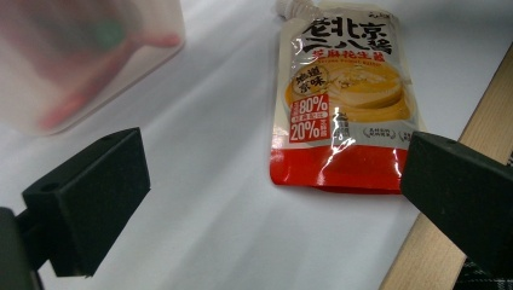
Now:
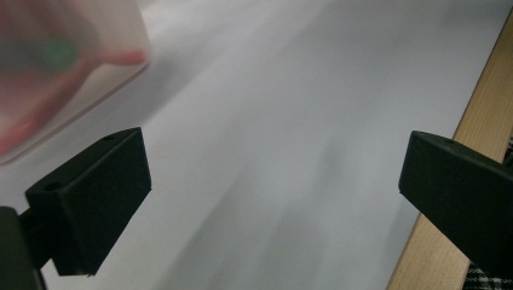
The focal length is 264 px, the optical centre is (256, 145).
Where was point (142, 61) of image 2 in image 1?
[176, 43]
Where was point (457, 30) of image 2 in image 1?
[481, 23]
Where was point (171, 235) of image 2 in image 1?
[207, 201]
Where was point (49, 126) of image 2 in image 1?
[94, 101]
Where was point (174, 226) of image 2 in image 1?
[210, 194]
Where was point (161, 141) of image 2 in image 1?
[196, 119]
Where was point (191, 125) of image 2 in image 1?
[223, 105]
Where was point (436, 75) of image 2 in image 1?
[456, 66]
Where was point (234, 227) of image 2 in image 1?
[264, 197]
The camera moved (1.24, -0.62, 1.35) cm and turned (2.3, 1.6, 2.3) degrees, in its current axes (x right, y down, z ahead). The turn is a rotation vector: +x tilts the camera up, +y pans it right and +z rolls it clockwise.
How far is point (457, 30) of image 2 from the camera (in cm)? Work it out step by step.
In image 1: (481, 23)
Lens distortion: small
Without the rotation = (481, 23) rotated by (-2.3, -1.6, -2.3) degrees = (460, 30)
Parallax in x = 460 - 457 = 3 px, too small to triangulate
Depth by eye ≈ 20.1 cm
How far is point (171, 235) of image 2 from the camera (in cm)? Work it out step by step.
In image 1: (207, 201)
Lens distortion: small
Without the rotation = (207, 201) rotated by (-2.3, -1.6, -2.3) degrees = (201, 215)
Parallax in x = 201 - 171 = 30 px
Pixels from centre = 201 - 256 = -55 px
Depth = (focal length * move right - pixels from centre * move ahead) / parallax = (264 * 1.24 - (-55) * 1.35) / 30 = (327.36 - (-74.25)) / 30 = 401.61 / 30 = 13.4 cm
